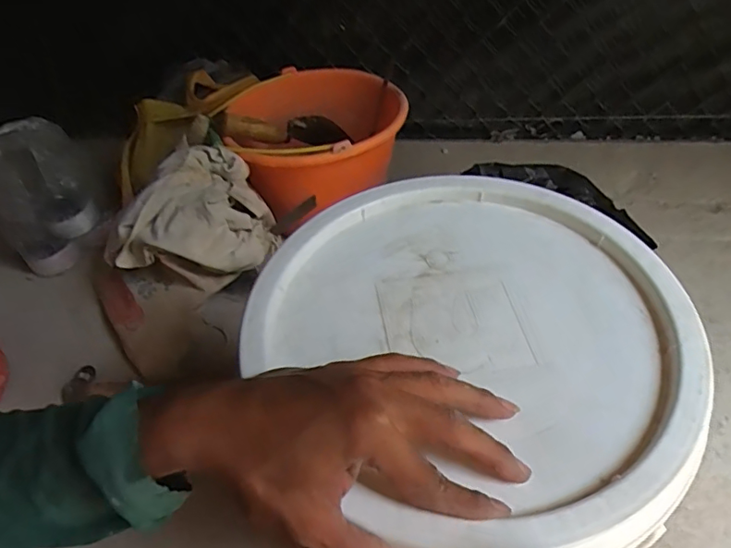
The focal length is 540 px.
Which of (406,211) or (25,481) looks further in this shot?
(406,211)

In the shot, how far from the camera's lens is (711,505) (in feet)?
2.091

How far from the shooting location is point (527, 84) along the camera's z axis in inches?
45.73

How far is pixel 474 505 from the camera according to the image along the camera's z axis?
10.87 inches

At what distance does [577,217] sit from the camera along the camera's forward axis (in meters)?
0.434

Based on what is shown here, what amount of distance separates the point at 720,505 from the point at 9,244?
1066mm

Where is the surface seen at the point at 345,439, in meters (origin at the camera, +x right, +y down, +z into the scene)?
(-0.010, 0.080, 0.262)

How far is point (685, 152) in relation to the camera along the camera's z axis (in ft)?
3.666

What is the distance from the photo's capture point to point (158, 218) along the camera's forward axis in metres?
0.756

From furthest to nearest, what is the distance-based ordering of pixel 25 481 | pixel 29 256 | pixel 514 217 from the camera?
1. pixel 29 256
2. pixel 514 217
3. pixel 25 481

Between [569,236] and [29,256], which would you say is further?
[29,256]

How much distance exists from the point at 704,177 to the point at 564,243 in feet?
2.633

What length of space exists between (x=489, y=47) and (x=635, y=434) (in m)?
0.971

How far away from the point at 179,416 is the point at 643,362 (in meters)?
0.284

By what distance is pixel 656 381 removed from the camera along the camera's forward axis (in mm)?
338

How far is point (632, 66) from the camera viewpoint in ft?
3.697

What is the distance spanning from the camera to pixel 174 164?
800 millimetres

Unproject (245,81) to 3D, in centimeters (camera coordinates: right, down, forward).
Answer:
(-20.9, -33.5, 94.5)

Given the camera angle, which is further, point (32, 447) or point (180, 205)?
point (180, 205)

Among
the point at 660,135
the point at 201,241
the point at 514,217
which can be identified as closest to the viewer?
the point at 514,217

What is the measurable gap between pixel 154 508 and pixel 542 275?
300mm

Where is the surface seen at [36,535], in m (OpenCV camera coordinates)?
(-0.195, 0.155, 0.323)

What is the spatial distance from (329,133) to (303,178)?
18.0 cm
